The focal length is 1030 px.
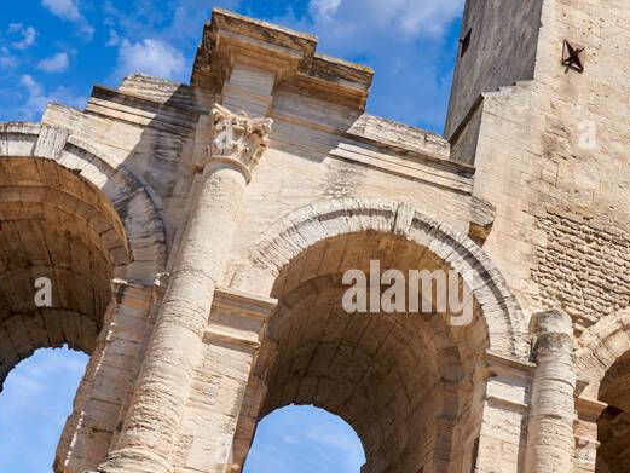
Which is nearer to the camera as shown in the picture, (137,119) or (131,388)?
(131,388)

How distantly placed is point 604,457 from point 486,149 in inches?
190

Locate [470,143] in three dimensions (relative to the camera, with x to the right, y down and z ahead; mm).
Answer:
(1964, -1159, 12949)

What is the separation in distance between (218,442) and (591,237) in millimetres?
5430

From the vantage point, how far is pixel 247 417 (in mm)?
10651

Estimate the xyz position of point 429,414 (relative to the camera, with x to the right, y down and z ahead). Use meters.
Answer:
(1.36, 2.10, 11.98)

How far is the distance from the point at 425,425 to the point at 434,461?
119cm

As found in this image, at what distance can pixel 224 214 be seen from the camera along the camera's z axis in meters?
10.6

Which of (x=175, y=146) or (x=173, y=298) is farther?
(x=175, y=146)

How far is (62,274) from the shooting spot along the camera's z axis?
42.9 ft

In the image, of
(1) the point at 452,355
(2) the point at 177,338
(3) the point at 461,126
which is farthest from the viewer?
(3) the point at 461,126

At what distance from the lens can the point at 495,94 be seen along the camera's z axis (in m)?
13.2

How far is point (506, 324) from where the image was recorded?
11.1 m

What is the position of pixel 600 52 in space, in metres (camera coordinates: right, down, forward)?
(3.97, -2.54, 14.31)

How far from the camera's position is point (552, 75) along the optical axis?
1376 centimetres

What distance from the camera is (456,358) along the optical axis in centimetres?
1155

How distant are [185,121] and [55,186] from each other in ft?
5.35

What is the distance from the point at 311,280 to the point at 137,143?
2.46 meters

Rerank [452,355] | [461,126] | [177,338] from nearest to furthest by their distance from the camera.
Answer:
[177,338] → [452,355] → [461,126]

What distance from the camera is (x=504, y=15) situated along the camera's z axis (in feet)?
53.1

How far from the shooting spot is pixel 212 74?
12.2 meters

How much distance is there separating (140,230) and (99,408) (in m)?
2.05

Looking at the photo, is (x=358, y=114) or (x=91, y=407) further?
(x=358, y=114)
